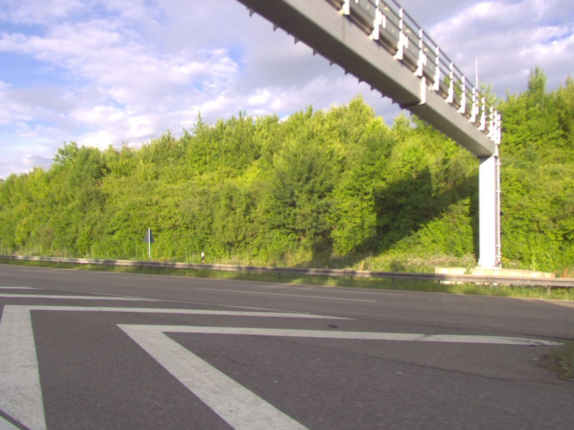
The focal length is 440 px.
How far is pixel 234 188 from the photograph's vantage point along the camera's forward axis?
3291cm

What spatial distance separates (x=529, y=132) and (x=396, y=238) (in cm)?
1448

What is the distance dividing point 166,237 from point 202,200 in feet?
13.2

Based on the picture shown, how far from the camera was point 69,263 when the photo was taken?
31.4 meters

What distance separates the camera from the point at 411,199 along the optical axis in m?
26.2

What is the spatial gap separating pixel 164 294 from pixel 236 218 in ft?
57.7

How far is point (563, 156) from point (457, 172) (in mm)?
9512

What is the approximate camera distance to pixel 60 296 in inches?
457

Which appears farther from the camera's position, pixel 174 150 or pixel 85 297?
pixel 174 150

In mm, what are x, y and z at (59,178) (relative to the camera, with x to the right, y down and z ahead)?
(-31544, -4968, 58012)

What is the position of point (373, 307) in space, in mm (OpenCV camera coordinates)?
(2053, 2163, 10644)

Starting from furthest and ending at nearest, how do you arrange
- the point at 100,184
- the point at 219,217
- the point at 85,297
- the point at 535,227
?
the point at 100,184
the point at 219,217
the point at 535,227
the point at 85,297

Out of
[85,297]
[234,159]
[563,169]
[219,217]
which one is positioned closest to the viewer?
[85,297]

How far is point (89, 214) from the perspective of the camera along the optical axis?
4059cm

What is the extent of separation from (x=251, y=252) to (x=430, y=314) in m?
21.2

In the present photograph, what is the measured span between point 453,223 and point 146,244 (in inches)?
872

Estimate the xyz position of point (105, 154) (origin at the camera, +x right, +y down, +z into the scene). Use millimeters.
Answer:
(-23510, -7618, 54893)

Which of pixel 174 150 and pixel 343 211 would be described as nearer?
pixel 343 211

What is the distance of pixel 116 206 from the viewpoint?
41625 mm

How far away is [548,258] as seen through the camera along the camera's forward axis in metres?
22.6

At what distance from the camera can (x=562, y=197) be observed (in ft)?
75.8

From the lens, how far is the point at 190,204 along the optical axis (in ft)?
113
